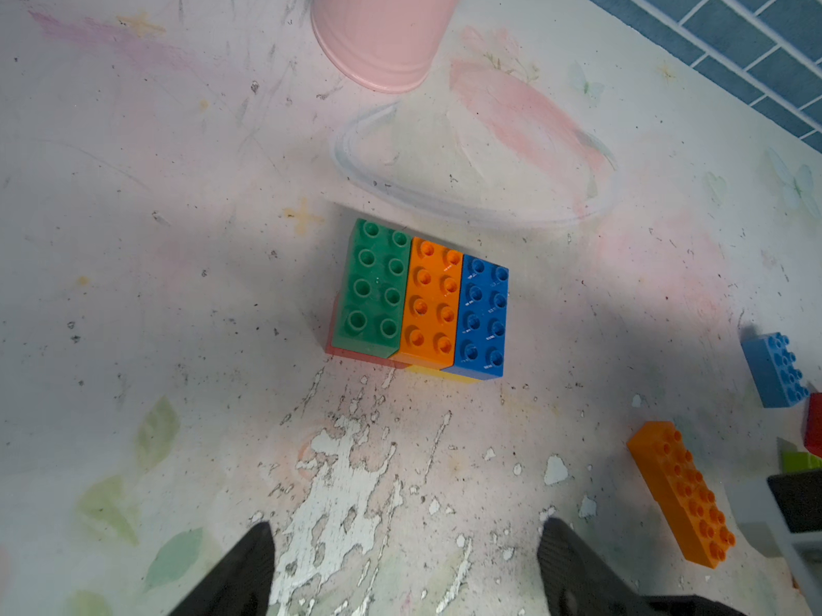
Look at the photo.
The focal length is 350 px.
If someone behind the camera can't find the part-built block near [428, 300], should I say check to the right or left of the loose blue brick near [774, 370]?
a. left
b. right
a.
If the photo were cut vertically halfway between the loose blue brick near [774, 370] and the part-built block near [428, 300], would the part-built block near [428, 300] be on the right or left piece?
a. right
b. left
b.
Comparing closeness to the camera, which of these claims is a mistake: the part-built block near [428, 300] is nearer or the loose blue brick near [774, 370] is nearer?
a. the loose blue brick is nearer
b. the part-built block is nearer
a.
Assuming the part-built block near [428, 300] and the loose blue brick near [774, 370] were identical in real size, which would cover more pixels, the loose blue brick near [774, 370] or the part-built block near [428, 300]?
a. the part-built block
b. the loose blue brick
a.
